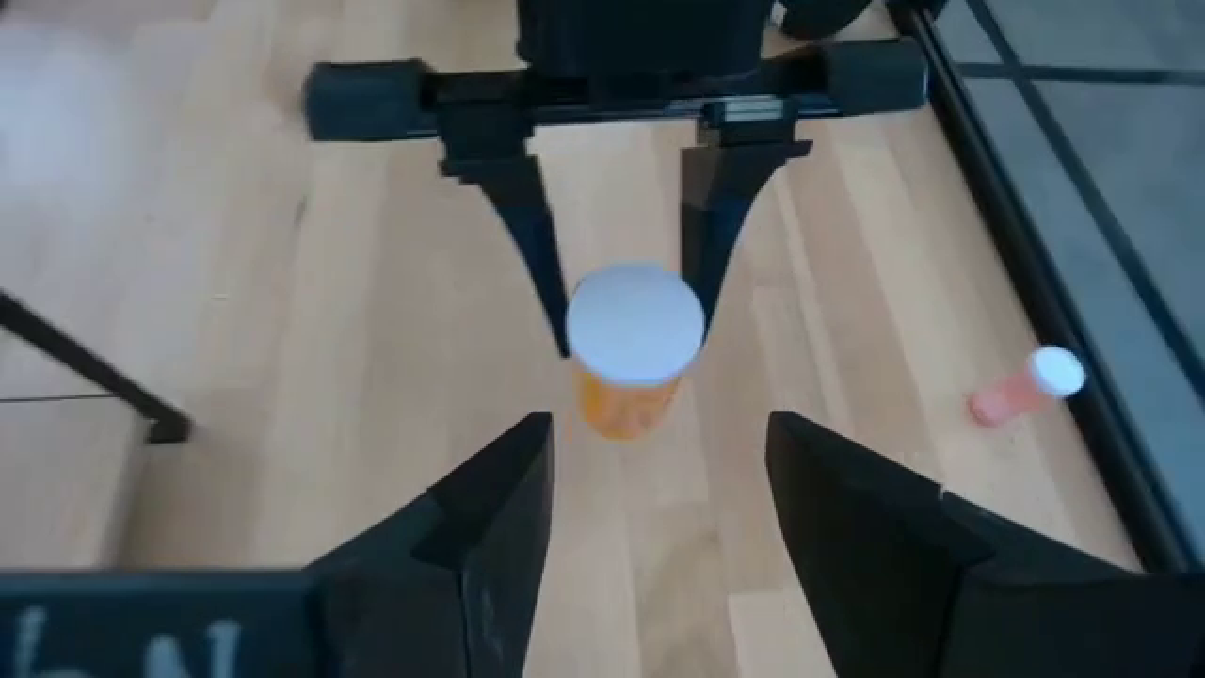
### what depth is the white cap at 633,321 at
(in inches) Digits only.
7.8

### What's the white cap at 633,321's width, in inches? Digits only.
1.8

